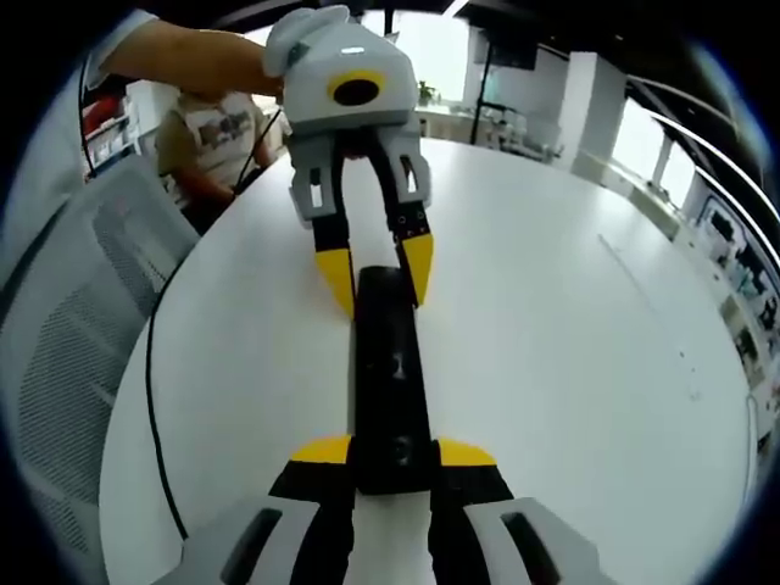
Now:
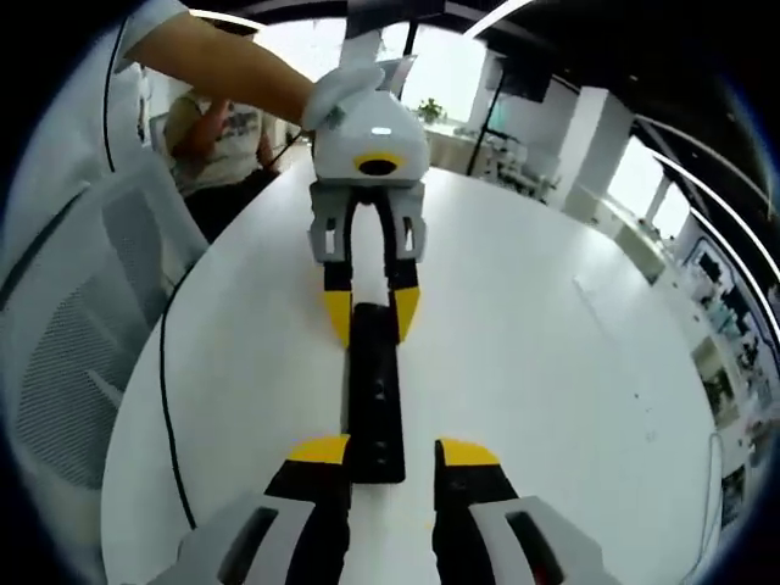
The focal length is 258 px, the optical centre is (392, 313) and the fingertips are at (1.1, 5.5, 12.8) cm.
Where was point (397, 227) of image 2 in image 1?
[395, 167]
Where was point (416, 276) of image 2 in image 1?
[426, 221]
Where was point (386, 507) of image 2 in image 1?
[399, 505]
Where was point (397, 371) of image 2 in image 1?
[417, 341]
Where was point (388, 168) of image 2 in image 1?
[369, 93]
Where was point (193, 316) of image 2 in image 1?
[184, 309]
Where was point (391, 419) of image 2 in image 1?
[413, 401]
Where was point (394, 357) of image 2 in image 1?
[412, 325]
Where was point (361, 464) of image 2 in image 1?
[368, 460]
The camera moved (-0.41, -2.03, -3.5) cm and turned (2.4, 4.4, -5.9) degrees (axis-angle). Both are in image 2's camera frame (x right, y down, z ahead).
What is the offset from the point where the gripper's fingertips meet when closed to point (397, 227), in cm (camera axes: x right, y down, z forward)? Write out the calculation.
In image 1: (395, 167)
Lens distortion: too large to triangulate
Depth by eye ~ 19.3 cm
Right of the camera ~ 0.5 cm
Down from the camera ~ -6.7 cm
From the fingertips = (right, down, depth) - fingertips = (0.5, -6.7, 19.3) - (1.1, 5.5, 12.8) = (-0.6, -12.2, 6.5) cm
Between the fingers? no
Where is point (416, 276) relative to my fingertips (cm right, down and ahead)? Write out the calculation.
In image 1: (426, 221)
Lens distortion: small
Without the rotation = (426, 221) rotated by (-2.4, -4.4, 5.9) degrees = (414, 237)
Disparity in y = 237 - 276 = -39 px
Pixels from centre = 237 - 313 = -76 px
Depth = (focal length * move down - pixels from centre * move ahead) / disparity = (258 * (-2.03) - (-76) * (-3.5)) / (-39) = (-523.74 - 266) / (-39) = -789.74 / (-39) = 20.2 cm
Right of the camera = (x - centre x) * depth / focal length = (416 - 392) * 20.2 / 258 = 1.9 cm
Down from the camera = (y - centre y) * depth / focal length = (276 - 313) * 20.2 / 258 = -2.9 cm
From the fingertips = (right, down, depth) - fingertips = (1.9, -2.9, 20.2) - (1.1, 5.5, 12.8) = (0.8, -8.4, 7.4) cm
Between the fingers? no
